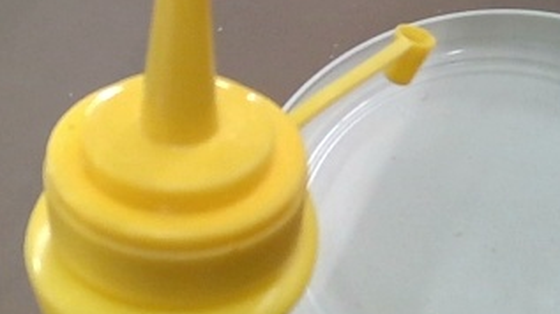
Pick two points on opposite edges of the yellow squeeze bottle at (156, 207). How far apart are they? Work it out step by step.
Physical size ~ 4.2 cm
Opposite edges: (46, 150), (306, 286)
Size in pixels = sqrt((306 - 46)**2 + (286 - 150)**2) = 293 px
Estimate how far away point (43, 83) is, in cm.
48.5
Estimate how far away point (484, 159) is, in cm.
30.4
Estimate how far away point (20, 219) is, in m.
0.400
